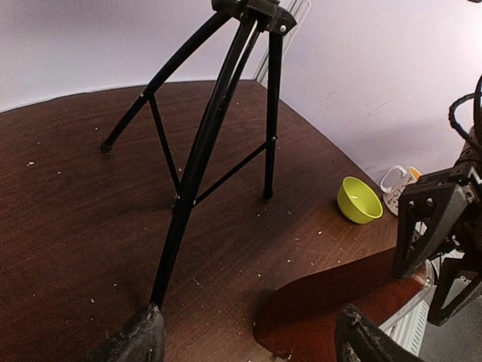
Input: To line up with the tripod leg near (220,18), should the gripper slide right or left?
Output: left
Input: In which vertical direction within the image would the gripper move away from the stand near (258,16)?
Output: down
